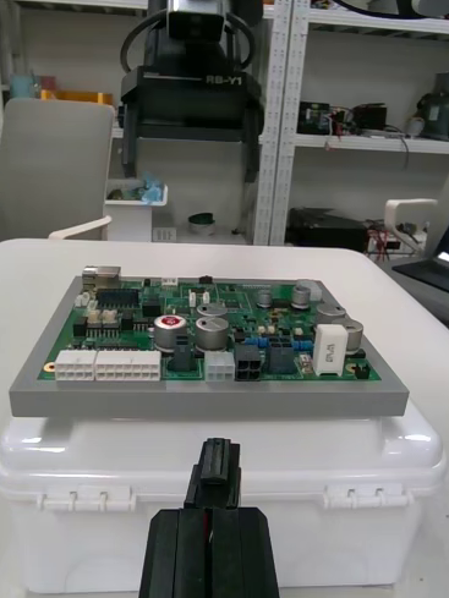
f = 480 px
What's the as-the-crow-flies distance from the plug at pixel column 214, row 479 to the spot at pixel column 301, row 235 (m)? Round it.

2.8

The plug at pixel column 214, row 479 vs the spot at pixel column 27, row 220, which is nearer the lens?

plug at pixel column 214, row 479

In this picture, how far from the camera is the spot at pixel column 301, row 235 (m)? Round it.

2.9

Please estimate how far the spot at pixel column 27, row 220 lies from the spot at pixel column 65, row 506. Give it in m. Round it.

1.3

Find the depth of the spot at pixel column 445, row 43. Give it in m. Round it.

2.9

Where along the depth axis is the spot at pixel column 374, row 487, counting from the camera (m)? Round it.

0.3

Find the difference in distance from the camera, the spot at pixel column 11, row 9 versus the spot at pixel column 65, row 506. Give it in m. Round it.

2.2

